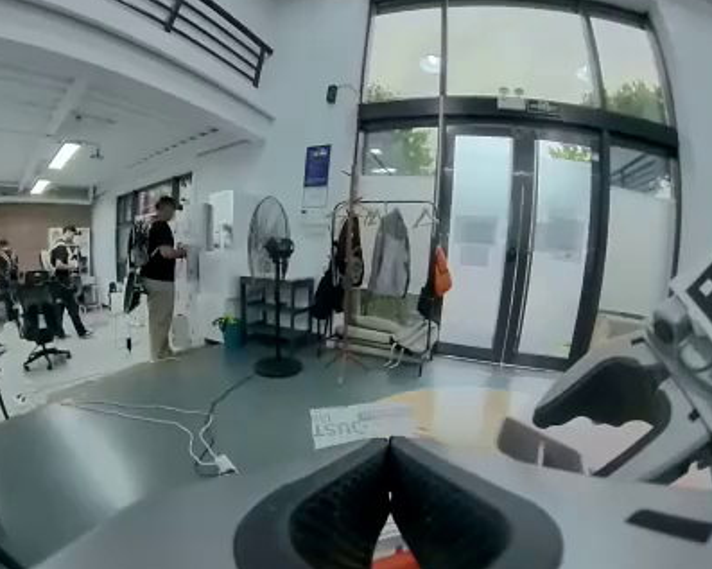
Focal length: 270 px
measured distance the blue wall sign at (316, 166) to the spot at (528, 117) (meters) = 2.2
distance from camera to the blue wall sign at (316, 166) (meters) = 2.8
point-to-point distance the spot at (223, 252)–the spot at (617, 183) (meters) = 4.1
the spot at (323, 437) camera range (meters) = 0.4
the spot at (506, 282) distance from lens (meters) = 2.4
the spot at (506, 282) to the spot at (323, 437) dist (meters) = 2.5
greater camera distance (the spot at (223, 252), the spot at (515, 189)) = spot at (223, 252)
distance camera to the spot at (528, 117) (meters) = 2.1
